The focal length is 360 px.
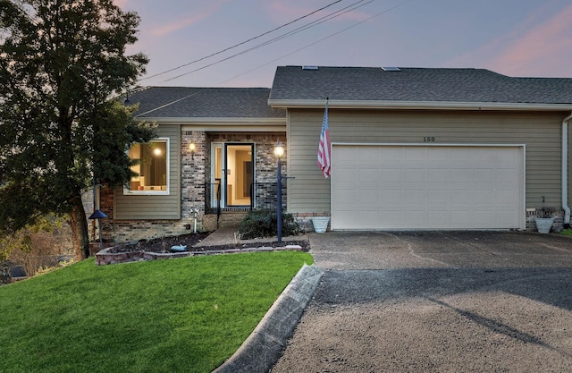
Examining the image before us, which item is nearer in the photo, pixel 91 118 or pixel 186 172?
pixel 91 118

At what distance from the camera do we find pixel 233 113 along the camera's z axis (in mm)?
10695

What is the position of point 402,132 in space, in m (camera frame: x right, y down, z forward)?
(3.07, -1.41, 9.37)

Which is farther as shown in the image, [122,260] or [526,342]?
[122,260]

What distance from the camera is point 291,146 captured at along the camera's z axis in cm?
927

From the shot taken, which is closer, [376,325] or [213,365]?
[213,365]

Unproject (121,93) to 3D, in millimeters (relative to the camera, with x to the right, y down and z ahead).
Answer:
(-4249, -2408, 9219)

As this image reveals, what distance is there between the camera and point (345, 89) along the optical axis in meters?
9.82

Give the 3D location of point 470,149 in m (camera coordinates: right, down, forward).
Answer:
(4.92, -0.98, 9.48)

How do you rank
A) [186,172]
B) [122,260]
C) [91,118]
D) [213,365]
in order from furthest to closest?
[186,172] > [91,118] > [122,260] > [213,365]

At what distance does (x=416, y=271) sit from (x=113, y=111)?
25.5 feet

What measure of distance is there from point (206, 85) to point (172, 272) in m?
10.5

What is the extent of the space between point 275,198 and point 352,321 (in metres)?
7.38

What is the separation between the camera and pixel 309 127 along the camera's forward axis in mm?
9297

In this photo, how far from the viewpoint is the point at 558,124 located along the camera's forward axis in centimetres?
952

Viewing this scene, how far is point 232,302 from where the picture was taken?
4.07m

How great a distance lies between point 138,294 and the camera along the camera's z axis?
15.4 feet

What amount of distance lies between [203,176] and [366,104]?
5.13 meters

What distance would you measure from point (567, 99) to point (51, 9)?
13296mm

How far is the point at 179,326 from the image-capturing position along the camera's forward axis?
3.53 metres

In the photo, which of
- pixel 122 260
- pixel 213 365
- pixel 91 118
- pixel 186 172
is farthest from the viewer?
pixel 186 172

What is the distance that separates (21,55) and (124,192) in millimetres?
4092

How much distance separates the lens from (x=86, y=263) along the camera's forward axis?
7336mm
